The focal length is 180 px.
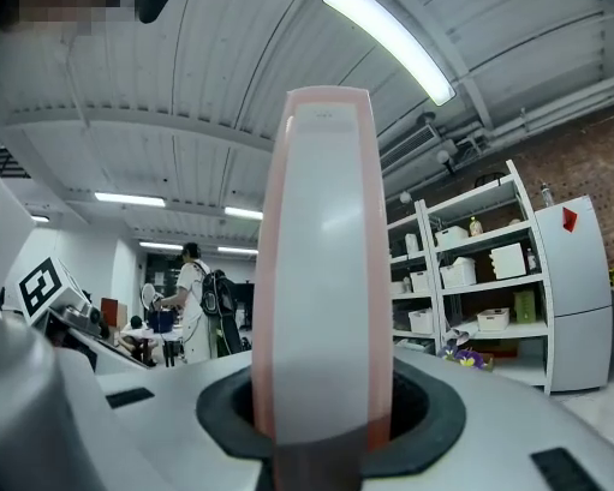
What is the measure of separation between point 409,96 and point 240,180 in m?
2.699

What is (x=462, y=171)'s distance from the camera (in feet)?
6.125

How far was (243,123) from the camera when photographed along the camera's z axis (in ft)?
6.191

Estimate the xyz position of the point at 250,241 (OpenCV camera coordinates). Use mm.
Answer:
(-1659, -111, 5293)

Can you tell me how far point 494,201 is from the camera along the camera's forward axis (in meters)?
1.325

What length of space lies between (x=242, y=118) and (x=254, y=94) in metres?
0.348

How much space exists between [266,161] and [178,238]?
154.82 inches

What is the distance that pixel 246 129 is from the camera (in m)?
1.981

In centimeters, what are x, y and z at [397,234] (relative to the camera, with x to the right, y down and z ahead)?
(130.6, -16.7, 244.0)

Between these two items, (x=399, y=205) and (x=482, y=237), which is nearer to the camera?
(x=482, y=237)

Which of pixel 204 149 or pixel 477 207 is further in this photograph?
pixel 204 149

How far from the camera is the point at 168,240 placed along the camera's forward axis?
464.7 cm

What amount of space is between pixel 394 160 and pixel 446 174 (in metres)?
0.805

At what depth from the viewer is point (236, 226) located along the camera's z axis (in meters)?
4.703

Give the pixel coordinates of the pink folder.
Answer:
(322, 249)

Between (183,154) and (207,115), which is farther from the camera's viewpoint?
(183,154)

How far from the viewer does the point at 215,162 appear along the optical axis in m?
2.487

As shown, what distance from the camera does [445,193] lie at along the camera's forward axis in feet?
6.869
